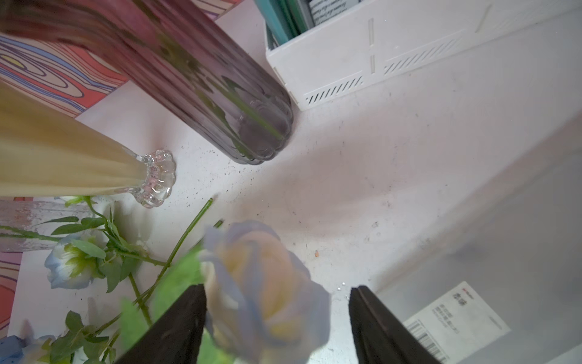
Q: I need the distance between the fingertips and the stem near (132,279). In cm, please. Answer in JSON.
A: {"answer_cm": 35.1}
